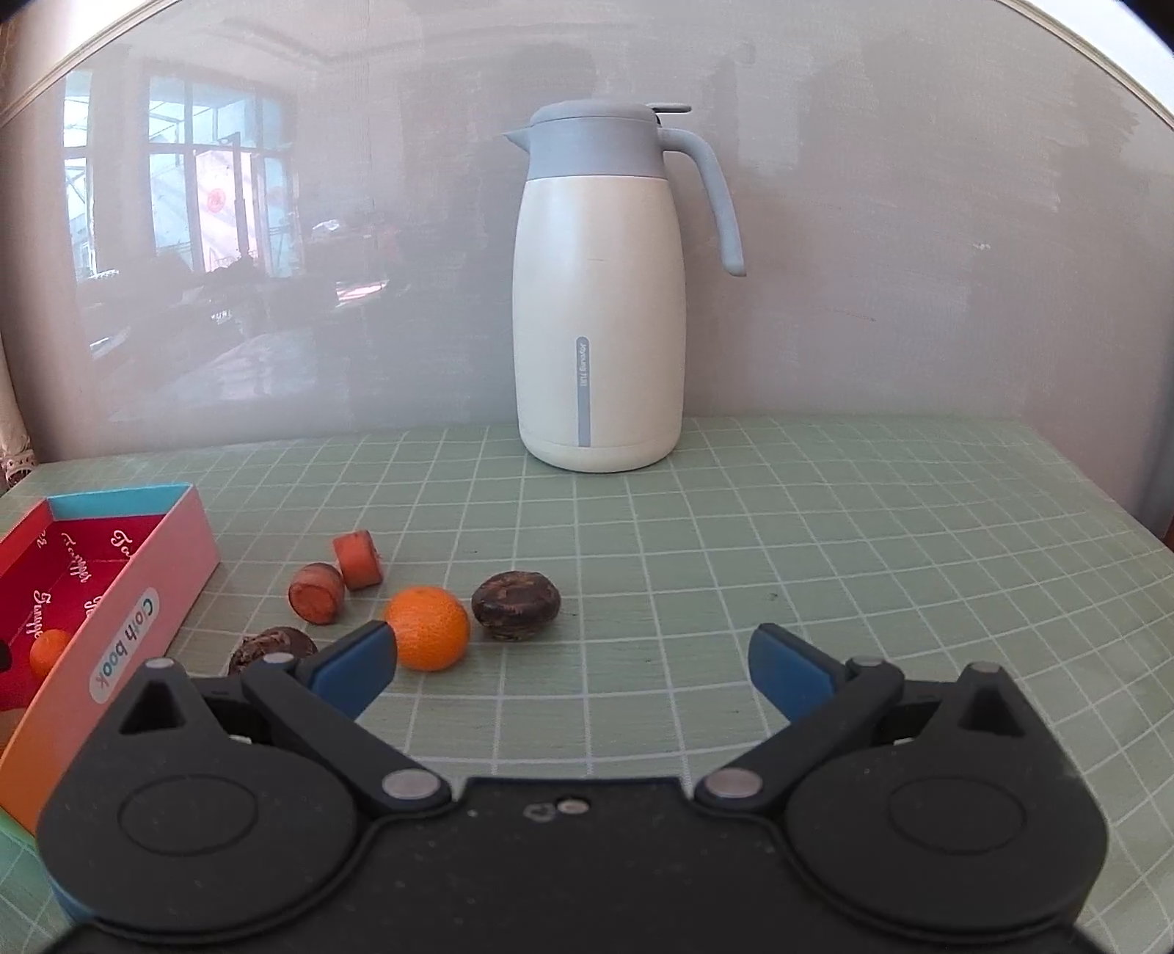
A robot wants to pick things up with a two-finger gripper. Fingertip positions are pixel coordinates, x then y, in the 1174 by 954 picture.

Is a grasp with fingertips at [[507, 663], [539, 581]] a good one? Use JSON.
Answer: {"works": true}

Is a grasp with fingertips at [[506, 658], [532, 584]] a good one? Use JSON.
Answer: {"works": true}

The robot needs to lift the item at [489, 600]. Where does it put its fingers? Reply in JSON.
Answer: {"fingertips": [[453, 625], [582, 610]]}

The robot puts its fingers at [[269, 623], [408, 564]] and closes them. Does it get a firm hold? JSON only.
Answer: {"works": true}

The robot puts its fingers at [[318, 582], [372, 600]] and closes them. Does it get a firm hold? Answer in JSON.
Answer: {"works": true}

